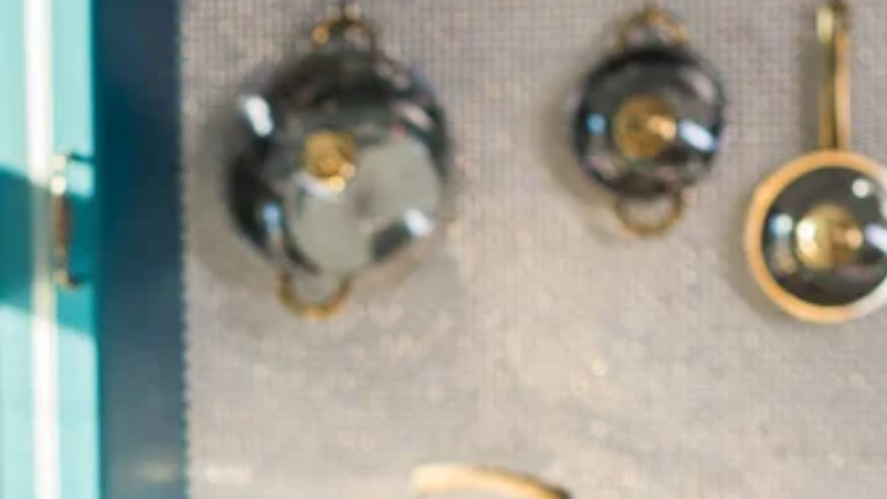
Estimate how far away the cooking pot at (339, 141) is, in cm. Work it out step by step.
Edge pixels: (236, 231), (432, 88)
True size ≈ 30.9 cm
Apparent size = √((432 − 236)² + (231 − 88)²) = 243 px
Focal length ≈ 2250 px
Distance = focal length × true size / apparent size = 2250 × 30.9 / 243 = 286.1 cm
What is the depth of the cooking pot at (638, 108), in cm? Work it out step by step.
Edge pixels: (648, 7), (648, 237)
True size ≈ 28.6 cm
Apparent size = 237 − 7 = 230 px
Distance = focal length × true size / apparent size = 2250 × 28.6 / 230 = 279.8 cm
